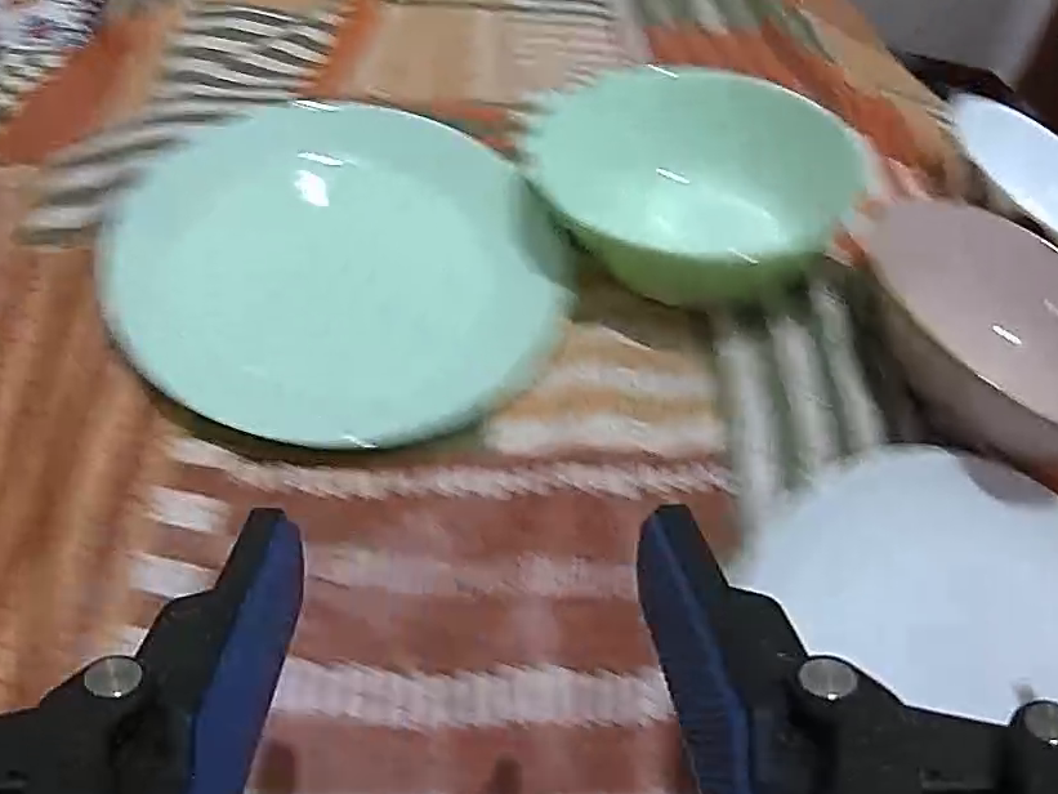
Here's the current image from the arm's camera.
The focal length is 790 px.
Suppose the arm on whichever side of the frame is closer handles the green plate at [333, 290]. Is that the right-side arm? no
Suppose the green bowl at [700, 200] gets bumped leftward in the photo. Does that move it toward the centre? yes
